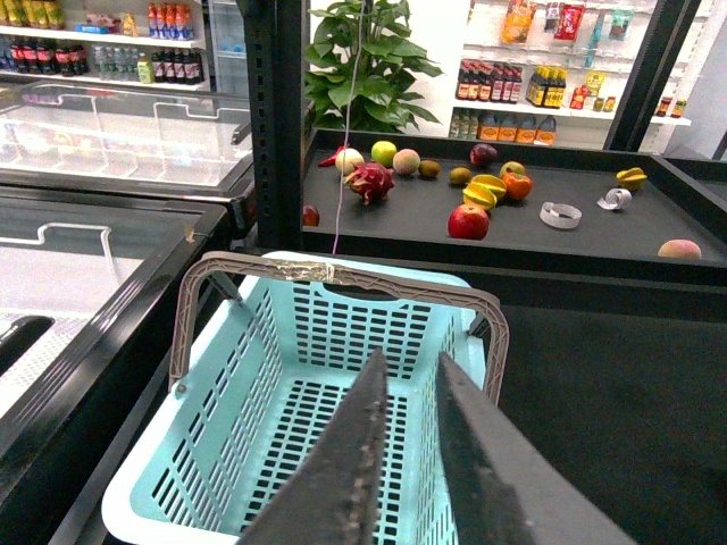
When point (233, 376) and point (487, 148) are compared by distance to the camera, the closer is point (233, 376).
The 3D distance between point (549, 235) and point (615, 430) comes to 0.616 m.
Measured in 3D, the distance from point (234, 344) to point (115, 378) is 0.136 m.
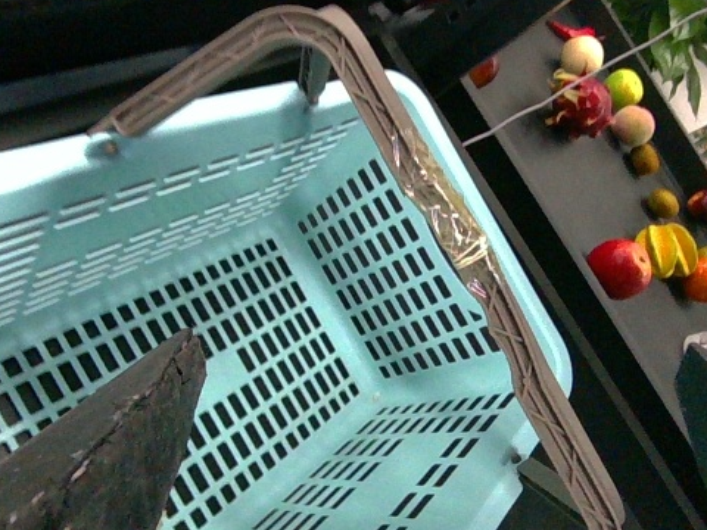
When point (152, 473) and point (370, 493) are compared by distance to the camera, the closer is point (152, 473).
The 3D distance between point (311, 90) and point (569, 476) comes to 0.246 m.
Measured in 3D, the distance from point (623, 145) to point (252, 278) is 0.973 m.
